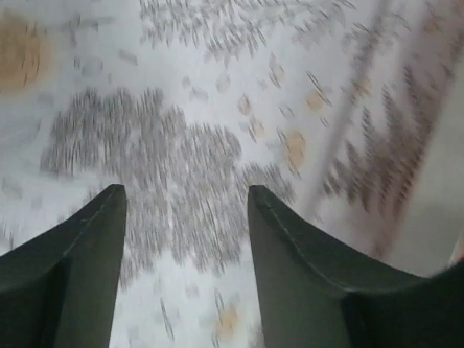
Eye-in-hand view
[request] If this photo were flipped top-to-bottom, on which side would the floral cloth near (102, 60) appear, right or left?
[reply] left
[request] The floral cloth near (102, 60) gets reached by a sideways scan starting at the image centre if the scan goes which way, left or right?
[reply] left
